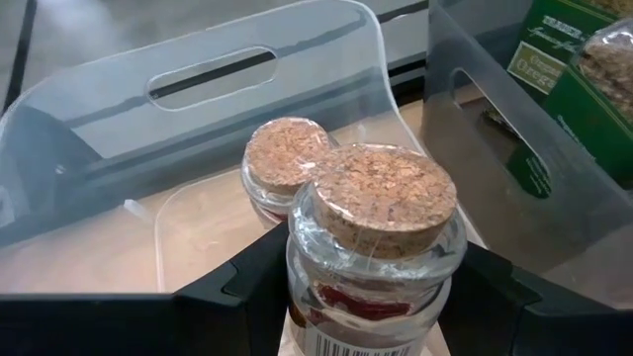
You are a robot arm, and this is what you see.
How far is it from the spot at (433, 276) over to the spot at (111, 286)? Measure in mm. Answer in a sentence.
The distance is about 167 millimetres.
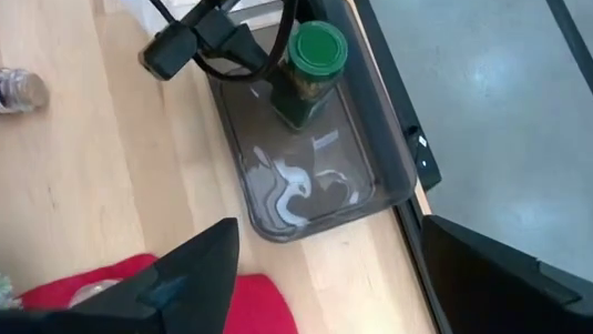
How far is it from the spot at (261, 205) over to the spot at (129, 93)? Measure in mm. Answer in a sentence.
The distance is about 180 millimetres.
